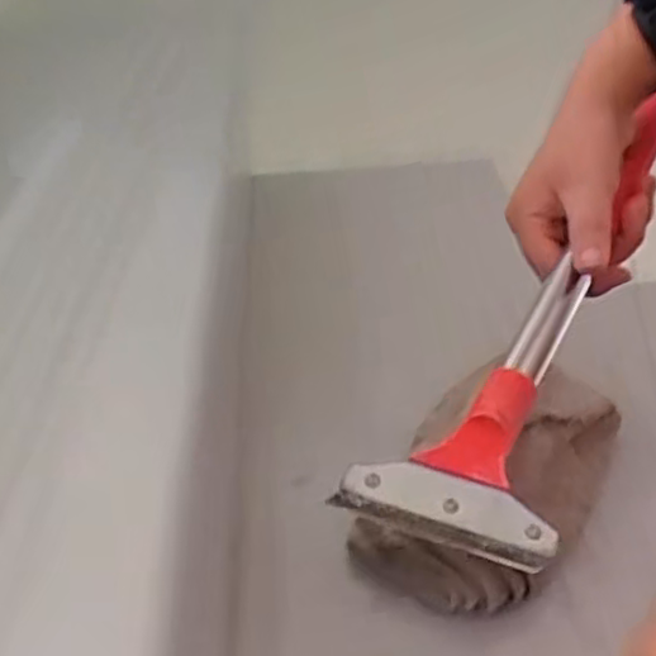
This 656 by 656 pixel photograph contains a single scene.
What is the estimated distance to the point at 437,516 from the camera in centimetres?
36.9

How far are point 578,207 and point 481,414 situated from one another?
5.24 inches

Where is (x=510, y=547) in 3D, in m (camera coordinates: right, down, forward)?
(0.079, 0.094, 0.358)

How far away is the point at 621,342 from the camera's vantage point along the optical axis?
0.563 m

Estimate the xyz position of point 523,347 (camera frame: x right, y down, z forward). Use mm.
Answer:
(98, 10, 421)

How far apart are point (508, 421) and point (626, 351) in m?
0.209

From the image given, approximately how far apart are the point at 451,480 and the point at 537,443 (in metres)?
0.084

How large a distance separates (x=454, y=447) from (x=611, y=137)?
0.191 meters

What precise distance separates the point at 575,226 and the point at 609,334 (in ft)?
0.436

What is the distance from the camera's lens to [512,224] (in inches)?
19.16

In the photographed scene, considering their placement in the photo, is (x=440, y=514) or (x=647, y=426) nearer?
(x=440, y=514)

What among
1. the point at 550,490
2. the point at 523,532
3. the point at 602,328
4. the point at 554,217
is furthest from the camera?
the point at 602,328

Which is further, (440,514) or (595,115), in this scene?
(595,115)

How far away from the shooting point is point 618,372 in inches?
22.44

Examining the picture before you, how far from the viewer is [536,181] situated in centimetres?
47.1

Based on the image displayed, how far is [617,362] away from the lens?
569 millimetres

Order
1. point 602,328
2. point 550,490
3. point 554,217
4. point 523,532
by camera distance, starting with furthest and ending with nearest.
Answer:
point 602,328, point 554,217, point 550,490, point 523,532

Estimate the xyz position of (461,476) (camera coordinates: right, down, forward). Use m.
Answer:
(0.061, 0.068, 0.383)

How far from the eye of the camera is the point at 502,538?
0.362m

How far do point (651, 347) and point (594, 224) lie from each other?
0.520 feet

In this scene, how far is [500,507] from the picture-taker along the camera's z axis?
0.373 metres

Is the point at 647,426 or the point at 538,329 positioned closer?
the point at 538,329

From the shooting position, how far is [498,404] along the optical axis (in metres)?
0.398
